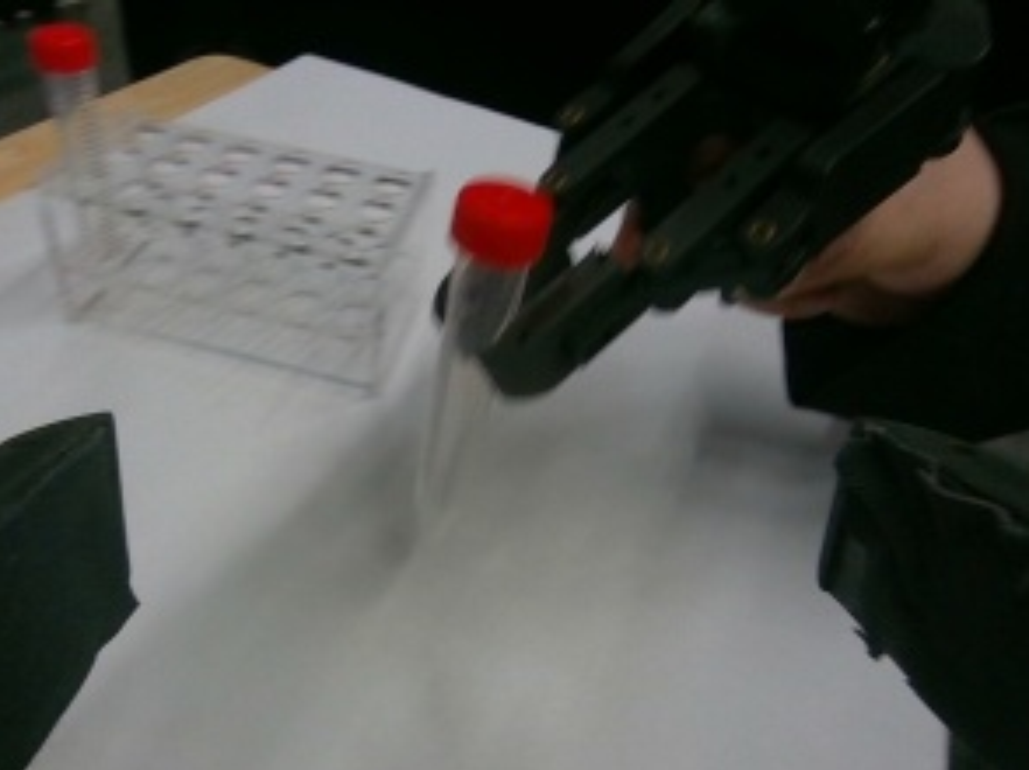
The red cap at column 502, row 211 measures 2 cm across.
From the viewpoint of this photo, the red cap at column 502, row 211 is 16 cm away.
